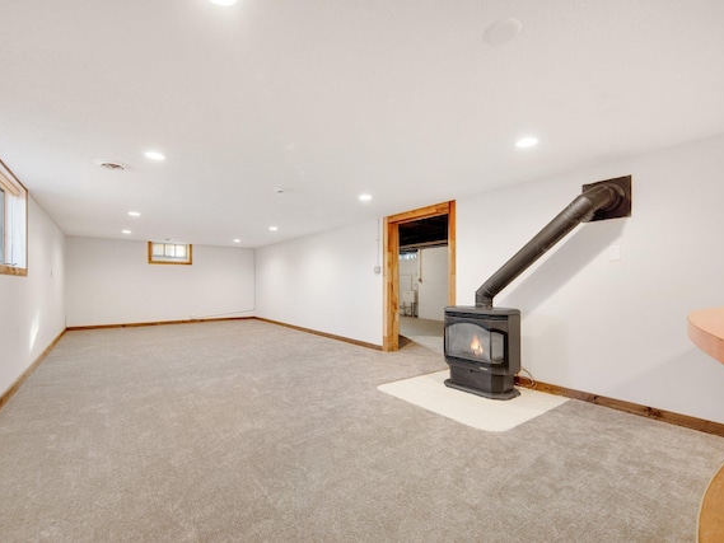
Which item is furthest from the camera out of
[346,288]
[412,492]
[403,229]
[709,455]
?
[403,229]

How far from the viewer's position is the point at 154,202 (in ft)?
14.8

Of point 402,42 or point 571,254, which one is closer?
point 402,42

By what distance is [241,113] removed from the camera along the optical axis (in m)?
2.20

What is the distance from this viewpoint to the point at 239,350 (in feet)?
18.1

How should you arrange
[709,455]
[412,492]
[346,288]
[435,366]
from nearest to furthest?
[412,492] < [709,455] < [435,366] < [346,288]

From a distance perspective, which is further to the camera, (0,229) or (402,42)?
(0,229)

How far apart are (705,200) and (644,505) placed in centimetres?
232

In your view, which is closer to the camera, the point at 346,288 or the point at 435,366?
the point at 435,366

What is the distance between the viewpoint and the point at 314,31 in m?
1.50

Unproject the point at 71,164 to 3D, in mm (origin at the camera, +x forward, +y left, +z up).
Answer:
(3041, 2711, 996)

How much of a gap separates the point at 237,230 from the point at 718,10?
22.3 feet

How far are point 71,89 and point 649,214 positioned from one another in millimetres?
4290

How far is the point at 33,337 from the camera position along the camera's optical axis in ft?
13.8

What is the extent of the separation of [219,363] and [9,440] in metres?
2.41

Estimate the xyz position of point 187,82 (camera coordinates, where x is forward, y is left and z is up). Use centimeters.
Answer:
(183, 97, 105)

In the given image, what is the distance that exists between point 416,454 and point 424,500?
47 centimetres

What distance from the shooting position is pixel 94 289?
305 inches

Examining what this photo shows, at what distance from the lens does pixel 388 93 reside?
2.00 m

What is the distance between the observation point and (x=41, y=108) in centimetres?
205

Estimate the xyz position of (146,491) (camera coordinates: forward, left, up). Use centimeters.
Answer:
(180, 118, -120)

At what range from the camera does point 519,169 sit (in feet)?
11.1

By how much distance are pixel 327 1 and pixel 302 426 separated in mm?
2653
